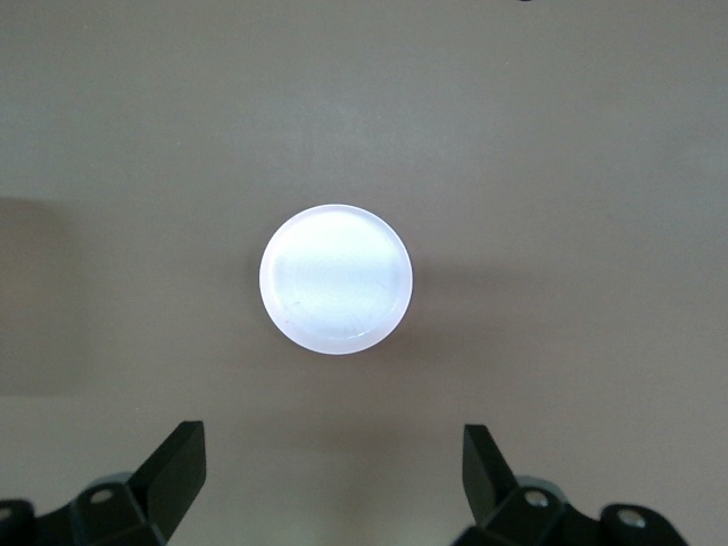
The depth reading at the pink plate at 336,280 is 55 cm.
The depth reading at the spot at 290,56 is 50 cm.
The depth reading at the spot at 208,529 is 61 cm.
